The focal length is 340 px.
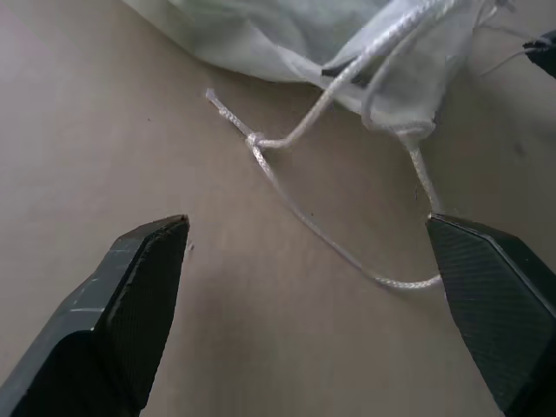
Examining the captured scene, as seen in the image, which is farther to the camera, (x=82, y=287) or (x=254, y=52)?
(x=254, y=52)

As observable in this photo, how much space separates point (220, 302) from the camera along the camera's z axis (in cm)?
10.0

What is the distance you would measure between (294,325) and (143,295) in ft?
0.170

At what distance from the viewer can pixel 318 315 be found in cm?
11.0

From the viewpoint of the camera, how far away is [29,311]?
84 millimetres

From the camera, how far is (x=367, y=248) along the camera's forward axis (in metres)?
0.128

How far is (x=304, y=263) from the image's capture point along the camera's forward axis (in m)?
0.117

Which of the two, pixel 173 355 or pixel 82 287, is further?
pixel 173 355

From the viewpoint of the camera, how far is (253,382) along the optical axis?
0.093 metres

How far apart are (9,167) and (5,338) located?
0.047 metres

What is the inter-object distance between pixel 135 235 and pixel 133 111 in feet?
0.198

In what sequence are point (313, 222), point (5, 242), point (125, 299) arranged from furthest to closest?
point (313, 222)
point (5, 242)
point (125, 299)

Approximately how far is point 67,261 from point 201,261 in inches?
1.42

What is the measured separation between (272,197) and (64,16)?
0.334 ft

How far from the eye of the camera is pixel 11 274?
86mm

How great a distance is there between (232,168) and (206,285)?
1.74 inches

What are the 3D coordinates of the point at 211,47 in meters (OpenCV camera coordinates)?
(-0.027, -0.065, 0.138)

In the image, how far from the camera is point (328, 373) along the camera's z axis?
102 mm

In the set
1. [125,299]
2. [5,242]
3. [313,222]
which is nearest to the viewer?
[125,299]

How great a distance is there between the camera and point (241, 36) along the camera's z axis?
133 mm

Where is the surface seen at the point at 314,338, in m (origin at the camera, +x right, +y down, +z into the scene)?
(0.011, 0.040, 0.105)

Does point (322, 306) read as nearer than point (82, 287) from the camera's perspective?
No

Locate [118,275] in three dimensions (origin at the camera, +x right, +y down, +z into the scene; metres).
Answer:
(-0.030, 0.013, 0.064)
